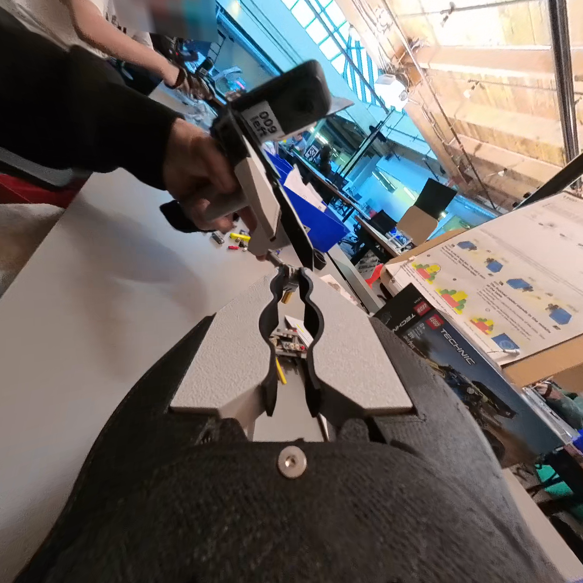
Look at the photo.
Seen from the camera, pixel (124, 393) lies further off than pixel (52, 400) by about 2.4 cm.
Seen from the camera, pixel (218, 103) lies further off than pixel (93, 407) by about 110.5 cm.
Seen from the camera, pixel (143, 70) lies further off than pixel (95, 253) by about 77.0 cm.
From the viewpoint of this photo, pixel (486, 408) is 29.6 cm away.
